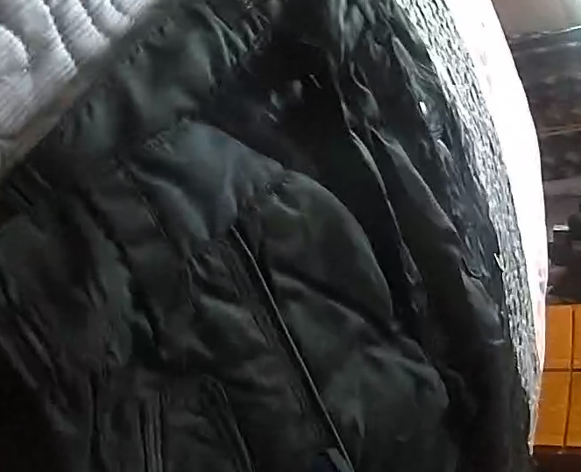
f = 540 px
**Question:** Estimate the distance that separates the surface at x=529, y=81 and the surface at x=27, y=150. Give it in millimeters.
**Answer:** 3612 millimeters

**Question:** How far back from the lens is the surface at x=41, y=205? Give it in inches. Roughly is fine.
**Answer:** 5 inches

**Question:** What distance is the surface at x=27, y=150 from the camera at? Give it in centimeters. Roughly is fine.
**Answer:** 13 centimeters

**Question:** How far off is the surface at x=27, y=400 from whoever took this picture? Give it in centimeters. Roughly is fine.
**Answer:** 11 centimeters

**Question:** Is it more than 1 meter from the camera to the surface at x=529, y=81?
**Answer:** yes

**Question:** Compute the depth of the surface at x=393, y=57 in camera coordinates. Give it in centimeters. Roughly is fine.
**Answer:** 29 centimeters

